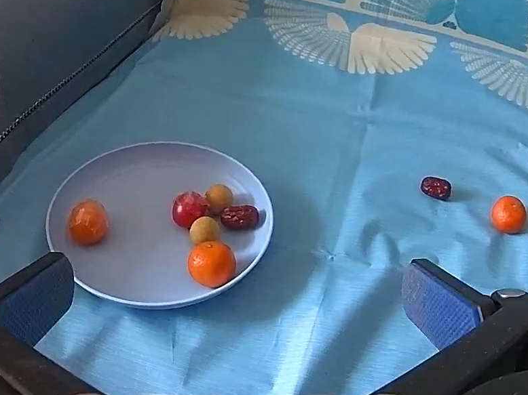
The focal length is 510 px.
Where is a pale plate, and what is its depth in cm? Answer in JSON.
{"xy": [121, 284], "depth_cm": 39.8}
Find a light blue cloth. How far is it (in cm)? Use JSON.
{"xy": [379, 161], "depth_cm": 54.2}
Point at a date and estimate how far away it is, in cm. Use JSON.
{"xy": [436, 188], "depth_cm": 48.8}
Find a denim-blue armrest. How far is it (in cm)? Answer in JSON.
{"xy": [53, 12], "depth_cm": 56.2}
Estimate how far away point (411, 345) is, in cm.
35.8
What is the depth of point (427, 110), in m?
0.61
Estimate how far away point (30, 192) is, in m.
0.46
